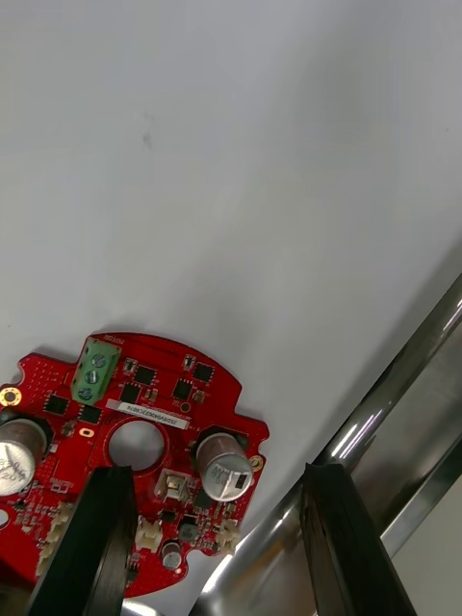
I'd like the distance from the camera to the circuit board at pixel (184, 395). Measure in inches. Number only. 4.9
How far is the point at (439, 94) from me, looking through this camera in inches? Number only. 4.8
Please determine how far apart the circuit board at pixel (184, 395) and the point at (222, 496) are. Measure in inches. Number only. 1.3
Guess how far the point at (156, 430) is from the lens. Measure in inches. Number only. 5.0
